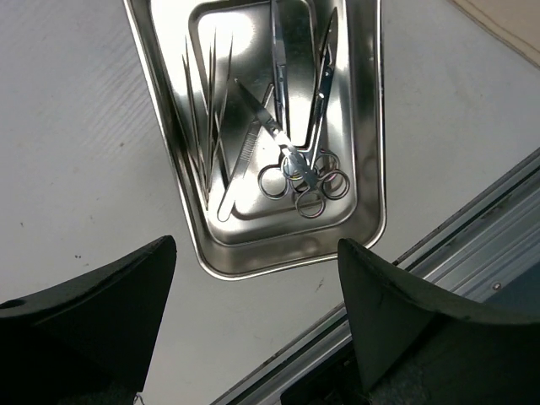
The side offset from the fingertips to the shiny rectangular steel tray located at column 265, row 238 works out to 1 millimeter right.
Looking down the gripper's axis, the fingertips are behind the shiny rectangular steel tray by 92 millimeters.
